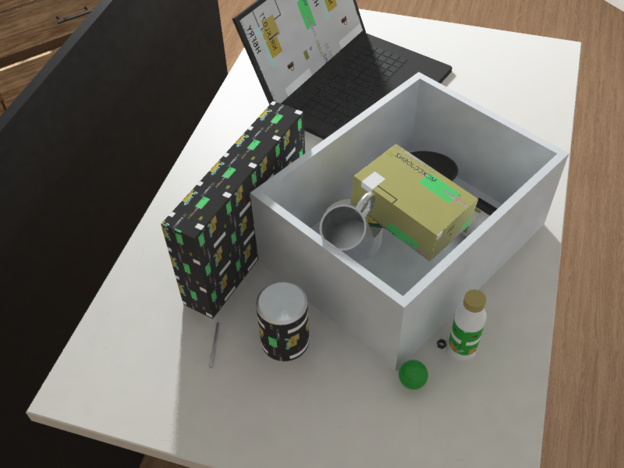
| the box at [225, 212] / the laptop at [325, 59] distance | 2 ft |
| camera range gap the spot at [452, 39] over the box at [225, 212] | 2 ft |
| greater camera distance (the mug at [349, 228], the laptop at [325, 59]) | The laptop |
| the spot at [253, 124] or the spot at [572, 235] farther away | The spot at [572, 235] |
